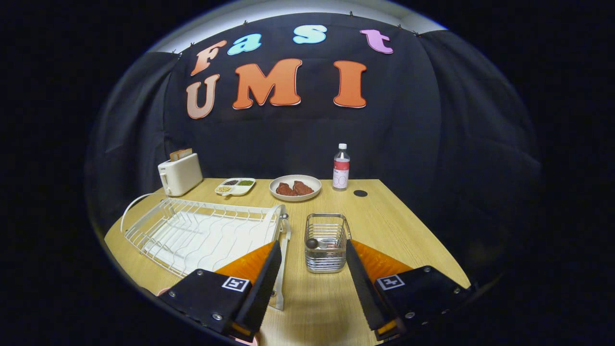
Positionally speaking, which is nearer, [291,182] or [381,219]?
[381,219]

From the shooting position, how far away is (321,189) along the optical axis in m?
0.566

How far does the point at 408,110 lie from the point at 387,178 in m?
0.404

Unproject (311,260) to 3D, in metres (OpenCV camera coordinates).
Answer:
(-0.001, 0.143, 0.212)

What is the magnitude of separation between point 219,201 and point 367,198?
48.9 centimetres

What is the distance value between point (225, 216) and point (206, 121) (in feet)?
2.074

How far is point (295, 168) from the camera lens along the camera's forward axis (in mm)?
728

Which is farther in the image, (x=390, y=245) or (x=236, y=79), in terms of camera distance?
(x=236, y=79)

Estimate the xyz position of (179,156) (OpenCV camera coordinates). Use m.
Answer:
(-0.527, -0.103, 0.454)

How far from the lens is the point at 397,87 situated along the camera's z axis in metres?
0.534

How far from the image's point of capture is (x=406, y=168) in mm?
697

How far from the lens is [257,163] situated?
726 mm

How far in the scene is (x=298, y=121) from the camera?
0.636 m

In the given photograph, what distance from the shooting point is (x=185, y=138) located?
0.681m

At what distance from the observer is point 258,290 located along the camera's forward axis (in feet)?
0.211

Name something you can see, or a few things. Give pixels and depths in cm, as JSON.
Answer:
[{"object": "wooden table", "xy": [408, 231], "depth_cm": 30.5}, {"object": "toaster", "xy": [180, 174], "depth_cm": 44.1}]

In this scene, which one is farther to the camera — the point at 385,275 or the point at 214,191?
the point at 214,191

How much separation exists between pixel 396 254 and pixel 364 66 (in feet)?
2.660
